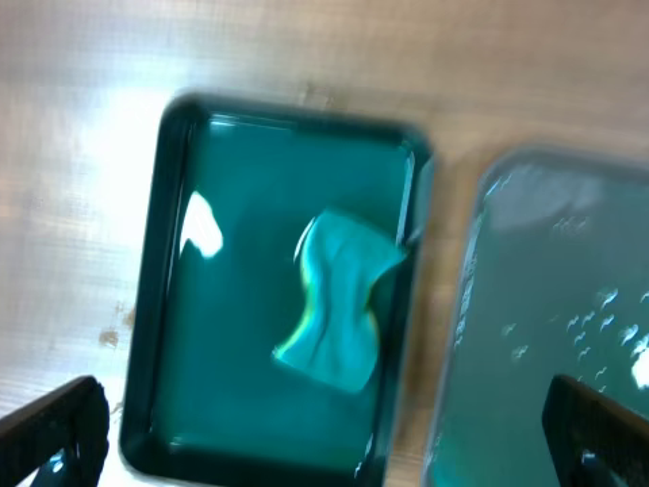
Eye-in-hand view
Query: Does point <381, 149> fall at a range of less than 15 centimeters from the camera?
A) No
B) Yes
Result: A) No
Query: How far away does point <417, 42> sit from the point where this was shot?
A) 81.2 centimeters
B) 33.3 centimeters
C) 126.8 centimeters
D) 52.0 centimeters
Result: B) 33.3 centimeters
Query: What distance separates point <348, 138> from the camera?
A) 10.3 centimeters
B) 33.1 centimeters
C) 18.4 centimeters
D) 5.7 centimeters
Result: B) 33.1 centimeters
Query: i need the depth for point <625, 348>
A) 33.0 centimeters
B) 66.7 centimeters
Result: A) 33.0 centimeters
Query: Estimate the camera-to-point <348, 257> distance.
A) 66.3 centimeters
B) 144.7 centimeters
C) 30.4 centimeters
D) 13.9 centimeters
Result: C) 30.4 centimeters
